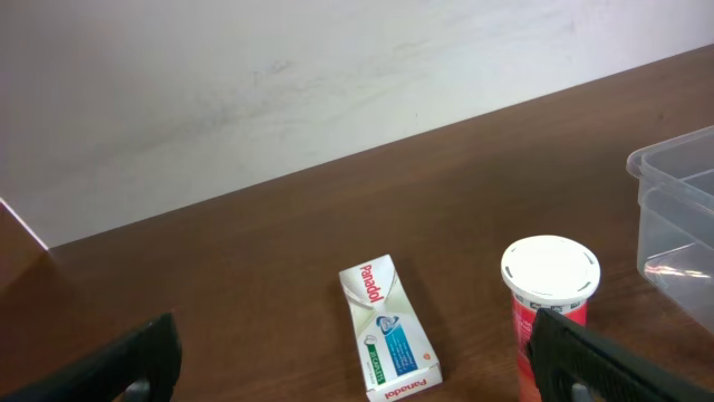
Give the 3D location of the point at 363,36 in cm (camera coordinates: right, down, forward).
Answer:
(0.7, -24.8, 54.2)

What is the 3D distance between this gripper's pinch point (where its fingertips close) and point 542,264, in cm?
9.0

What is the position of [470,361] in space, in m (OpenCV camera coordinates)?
(0.080, 0.115, 0.260)

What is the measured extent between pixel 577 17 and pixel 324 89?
16.18 inches

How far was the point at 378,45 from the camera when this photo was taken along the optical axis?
0.550 meters

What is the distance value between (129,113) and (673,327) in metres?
0.686

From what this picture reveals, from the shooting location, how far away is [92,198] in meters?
0.620

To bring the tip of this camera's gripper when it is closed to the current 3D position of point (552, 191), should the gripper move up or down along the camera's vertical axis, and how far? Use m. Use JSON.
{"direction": "up", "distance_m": 0.045}

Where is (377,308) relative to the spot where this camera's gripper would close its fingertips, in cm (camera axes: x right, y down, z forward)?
(1.6, 5.1, 19.3)

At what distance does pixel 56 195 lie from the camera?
24.07 inches

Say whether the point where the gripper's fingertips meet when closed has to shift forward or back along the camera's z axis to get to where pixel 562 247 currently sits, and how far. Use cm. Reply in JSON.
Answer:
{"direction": "forward", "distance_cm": 5.2}

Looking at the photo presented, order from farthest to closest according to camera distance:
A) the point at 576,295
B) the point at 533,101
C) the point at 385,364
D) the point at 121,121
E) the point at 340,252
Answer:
the point at 533,101, the point at 121,121, the point at 340,252, the point at 385,364, the point at 576,295

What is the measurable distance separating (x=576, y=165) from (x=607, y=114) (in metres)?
0.143

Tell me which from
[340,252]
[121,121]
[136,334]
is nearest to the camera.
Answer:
[136,334]

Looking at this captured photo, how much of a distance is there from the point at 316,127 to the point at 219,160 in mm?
174

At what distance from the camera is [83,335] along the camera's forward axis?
1.350 feet

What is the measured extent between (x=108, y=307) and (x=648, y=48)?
35.09 inches

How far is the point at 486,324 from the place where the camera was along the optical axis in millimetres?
280

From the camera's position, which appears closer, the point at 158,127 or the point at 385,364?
the point at 385,364

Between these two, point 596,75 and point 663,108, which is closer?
point 663,108

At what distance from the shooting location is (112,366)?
7.0 centimetres

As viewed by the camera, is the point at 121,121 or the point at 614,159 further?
the point at 121,121

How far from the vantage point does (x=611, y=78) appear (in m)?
0.589

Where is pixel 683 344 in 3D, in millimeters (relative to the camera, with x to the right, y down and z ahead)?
(207, 91, 229)

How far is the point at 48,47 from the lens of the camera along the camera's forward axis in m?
0.505

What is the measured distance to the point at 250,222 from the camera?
1.720ft

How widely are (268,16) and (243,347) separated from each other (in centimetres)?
44.1
